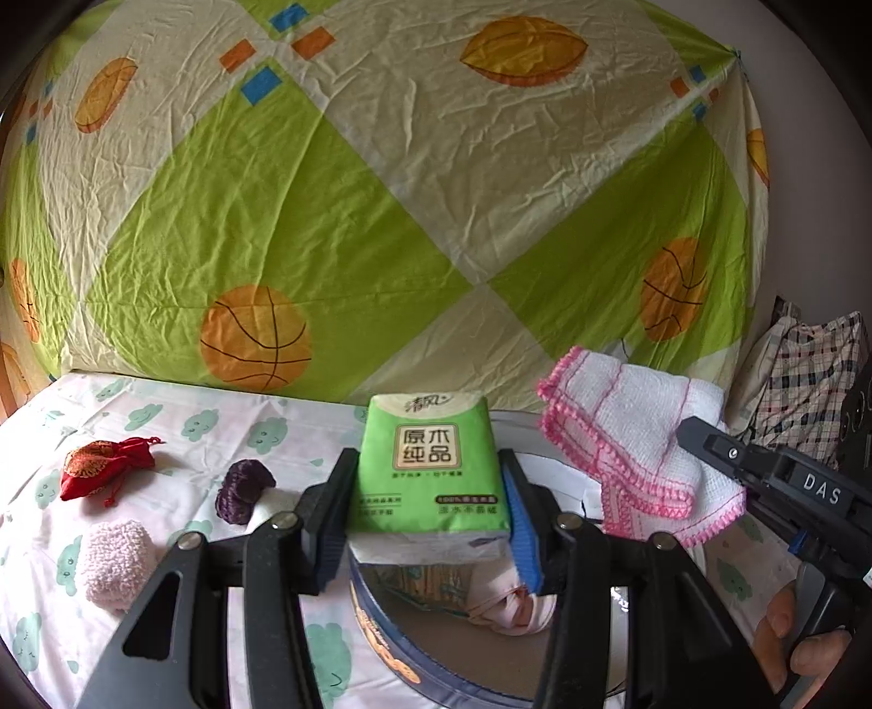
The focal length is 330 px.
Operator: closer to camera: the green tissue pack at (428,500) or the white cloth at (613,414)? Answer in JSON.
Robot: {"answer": "green tissue pack"}
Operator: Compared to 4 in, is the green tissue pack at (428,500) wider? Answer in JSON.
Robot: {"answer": false}
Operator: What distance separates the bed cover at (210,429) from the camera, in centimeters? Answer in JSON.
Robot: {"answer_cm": 32.2}
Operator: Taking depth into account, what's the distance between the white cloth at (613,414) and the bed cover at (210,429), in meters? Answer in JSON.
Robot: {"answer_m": 0.387}
